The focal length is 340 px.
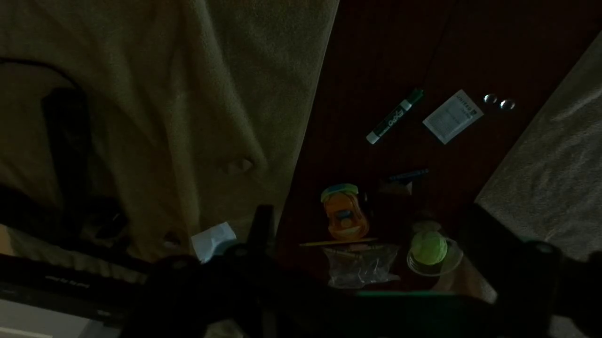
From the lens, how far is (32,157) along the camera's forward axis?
2.238 feet

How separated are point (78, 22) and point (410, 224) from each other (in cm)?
69.4

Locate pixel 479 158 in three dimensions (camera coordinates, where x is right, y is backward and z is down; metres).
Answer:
(0.317, -0.621, -0.023)

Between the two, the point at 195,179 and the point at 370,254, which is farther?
the point at 370,254

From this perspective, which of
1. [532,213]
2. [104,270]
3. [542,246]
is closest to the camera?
[542,246]

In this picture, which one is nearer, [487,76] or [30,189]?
[487,76]

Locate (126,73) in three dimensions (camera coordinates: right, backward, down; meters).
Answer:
(-0.299, -0.584, -0.166)

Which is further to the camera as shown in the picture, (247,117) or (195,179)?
(195,179)

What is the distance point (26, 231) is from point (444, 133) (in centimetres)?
87.7

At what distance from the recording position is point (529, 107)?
567mm

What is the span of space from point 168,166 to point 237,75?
0.234 m

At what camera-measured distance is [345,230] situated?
0.651m

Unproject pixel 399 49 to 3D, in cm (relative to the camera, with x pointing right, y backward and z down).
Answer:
(15.0, -53.9, -19.1)

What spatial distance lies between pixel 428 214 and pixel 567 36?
1.202 feet

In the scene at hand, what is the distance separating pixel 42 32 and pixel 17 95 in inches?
5.36

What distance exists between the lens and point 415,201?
2.231 ft

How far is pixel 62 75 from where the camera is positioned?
59.0 cm

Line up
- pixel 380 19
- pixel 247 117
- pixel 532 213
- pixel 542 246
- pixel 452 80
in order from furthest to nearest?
pixel 532 213, pixel 247 117, pixel 452 80, pixel 380 19, pixel 542 246

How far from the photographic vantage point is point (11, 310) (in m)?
0.936

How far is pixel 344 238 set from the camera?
671mm

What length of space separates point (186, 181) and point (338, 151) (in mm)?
296

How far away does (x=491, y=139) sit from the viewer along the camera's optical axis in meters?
0.601

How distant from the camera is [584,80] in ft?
1.764
